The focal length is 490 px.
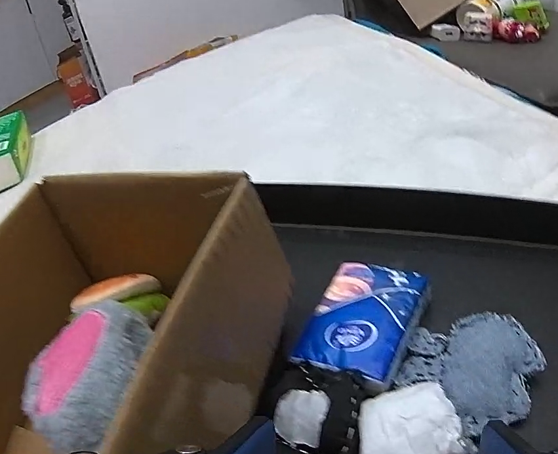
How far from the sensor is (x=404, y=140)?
373 mm

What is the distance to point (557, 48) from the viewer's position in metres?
0.58

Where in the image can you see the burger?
(122, 290)

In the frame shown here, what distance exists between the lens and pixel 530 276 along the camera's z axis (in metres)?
0.24

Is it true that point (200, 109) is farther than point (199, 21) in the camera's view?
No

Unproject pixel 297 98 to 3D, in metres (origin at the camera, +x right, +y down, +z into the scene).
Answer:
(0.015, -0.131, 0.488)

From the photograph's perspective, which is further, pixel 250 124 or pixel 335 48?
pixel 335 48

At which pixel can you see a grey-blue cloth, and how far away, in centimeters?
(490, 369), 18.6 centimeters

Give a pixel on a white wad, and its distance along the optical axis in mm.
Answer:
[411, 435], 165 mm

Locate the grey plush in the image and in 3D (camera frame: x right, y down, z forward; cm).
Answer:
(88, 380), at (-7.2, 5.2, 16.4)

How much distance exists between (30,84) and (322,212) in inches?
101.95

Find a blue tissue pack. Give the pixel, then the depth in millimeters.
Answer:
[365, 323], 218 millimeters

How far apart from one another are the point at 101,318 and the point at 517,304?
199 millimetres

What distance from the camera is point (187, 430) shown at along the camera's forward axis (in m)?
0.16

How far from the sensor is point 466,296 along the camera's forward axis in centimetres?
24.0

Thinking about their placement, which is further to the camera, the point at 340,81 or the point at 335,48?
the point at 335,48

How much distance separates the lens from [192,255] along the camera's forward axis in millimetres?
243

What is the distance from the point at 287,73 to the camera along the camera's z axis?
553 millimetres

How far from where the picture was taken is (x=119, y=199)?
0.779 feet

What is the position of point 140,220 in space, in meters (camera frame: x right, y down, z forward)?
(-0.070, -0.005, 0.241)

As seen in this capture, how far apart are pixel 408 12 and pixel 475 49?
0.11 m

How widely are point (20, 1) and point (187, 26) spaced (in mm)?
1349
